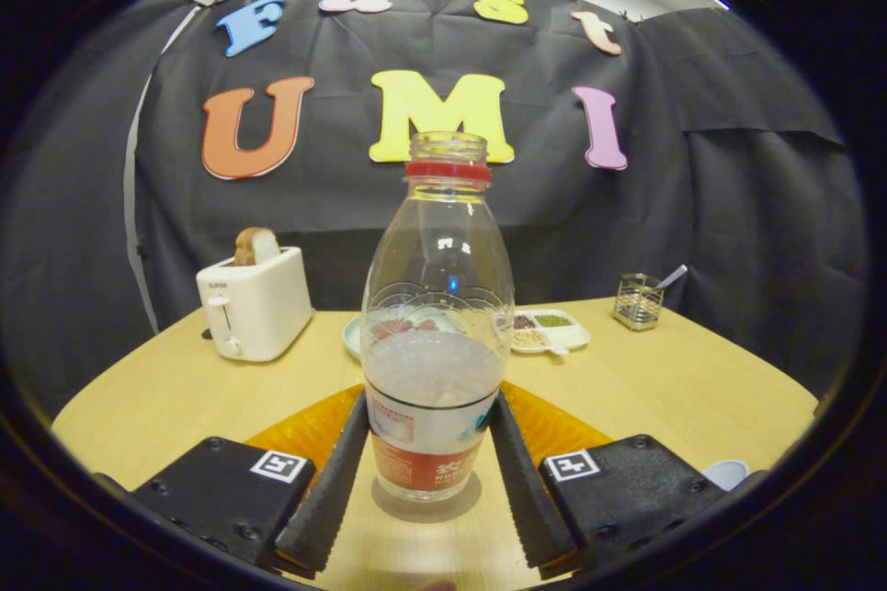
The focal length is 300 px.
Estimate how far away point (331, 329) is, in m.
0.483
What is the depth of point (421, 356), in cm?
9.7
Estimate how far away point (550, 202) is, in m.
0.679
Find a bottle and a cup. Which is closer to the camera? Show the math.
Bottle: at (437, 298), depth ≈ 9.6 cm
Cup: at (637, 295), depth ≈ 47.4 cm
Compare the depths: 9.6 < 47.4
Answer: bottle
